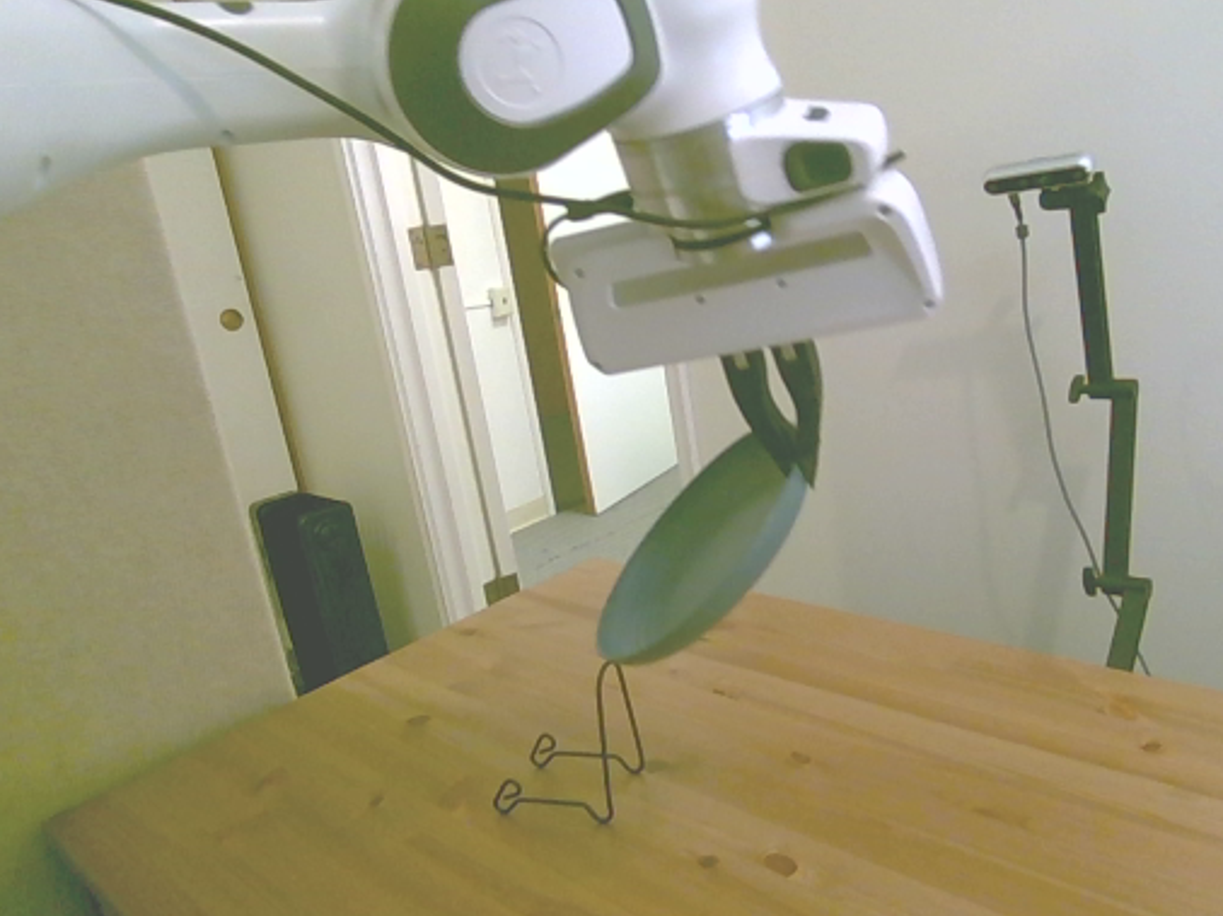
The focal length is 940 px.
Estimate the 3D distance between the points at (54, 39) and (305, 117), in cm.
10.7
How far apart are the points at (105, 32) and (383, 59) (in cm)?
11.9
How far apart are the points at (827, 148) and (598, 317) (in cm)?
16.0
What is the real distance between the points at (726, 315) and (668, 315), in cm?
3.2
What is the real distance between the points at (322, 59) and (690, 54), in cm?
18.1
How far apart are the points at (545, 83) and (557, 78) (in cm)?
0.5
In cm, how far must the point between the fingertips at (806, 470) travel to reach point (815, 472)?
1.4
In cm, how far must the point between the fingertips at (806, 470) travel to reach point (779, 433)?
3.6
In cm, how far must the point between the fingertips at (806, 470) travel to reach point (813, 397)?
5.5
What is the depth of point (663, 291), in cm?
50.3
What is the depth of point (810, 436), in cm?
54.2
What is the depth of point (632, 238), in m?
0.490
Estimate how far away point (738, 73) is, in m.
0.426
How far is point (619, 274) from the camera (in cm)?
50.4
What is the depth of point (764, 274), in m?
0.486
